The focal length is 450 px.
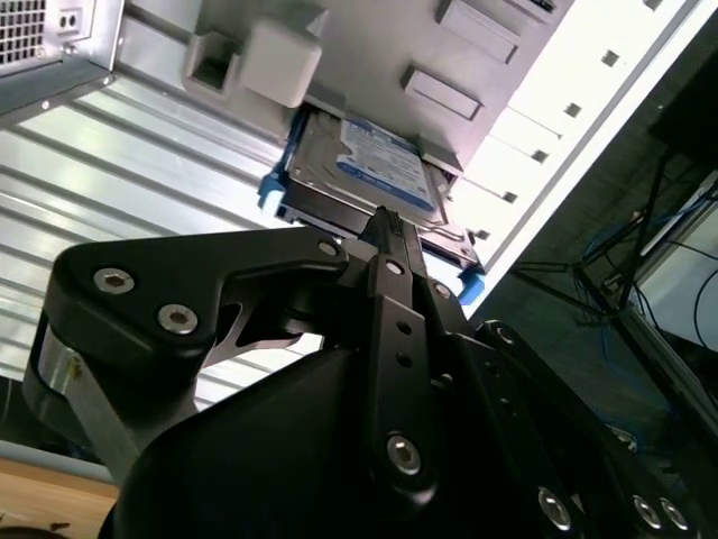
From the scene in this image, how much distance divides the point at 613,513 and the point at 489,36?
0.288m

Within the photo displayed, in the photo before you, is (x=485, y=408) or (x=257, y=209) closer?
(x=485, y=408)

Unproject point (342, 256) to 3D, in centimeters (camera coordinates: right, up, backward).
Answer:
(-0.4, 0.3, -12.0)

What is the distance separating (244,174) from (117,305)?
0.300 metres

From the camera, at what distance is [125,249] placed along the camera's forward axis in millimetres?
85

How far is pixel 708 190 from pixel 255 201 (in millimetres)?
1074

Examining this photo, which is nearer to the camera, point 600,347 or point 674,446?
point 600,347

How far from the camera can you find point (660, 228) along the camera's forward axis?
105.8 centimetres

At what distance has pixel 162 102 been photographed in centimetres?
32.6

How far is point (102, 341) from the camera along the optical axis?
0.073 metres

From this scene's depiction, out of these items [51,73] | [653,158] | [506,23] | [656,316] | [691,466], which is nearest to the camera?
[51,73]

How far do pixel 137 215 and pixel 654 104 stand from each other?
1.227 m

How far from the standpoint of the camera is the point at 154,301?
0.254 feet

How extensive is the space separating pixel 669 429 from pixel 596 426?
219.6 cm

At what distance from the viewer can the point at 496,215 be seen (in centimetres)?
37.8

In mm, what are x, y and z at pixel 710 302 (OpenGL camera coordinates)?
(1042, -108, -1297)

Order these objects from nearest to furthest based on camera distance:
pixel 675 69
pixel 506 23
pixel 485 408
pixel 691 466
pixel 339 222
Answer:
pixel 485 408, pixel 339 222, pixel 506 23, pixel 675 69, pixel 691 466

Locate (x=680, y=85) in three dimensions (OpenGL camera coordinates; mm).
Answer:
(787, 439, -1071)

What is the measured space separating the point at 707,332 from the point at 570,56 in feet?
4.774

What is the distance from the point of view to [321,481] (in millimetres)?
65

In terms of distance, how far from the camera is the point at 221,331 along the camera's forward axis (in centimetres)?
9.9

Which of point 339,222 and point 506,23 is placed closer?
point 339,222

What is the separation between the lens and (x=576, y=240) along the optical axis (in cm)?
130.5
